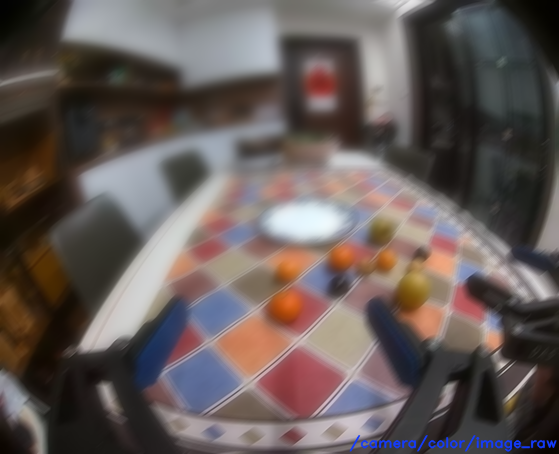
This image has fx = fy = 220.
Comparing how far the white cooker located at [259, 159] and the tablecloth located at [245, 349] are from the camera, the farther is the white cooker.
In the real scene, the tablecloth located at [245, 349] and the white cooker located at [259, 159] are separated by 85.7 cm, point to point.
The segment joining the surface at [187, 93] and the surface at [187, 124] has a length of 36.9 cm.
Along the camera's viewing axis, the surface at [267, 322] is 25.7 cm out.
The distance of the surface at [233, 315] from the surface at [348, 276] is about 18.0 cm.
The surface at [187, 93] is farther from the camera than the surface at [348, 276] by 149.8 cm.
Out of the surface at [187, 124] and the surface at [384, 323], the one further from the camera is the surface at [187, 124].
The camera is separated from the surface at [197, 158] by 110.1 cm.
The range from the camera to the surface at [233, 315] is 27.1 cm.
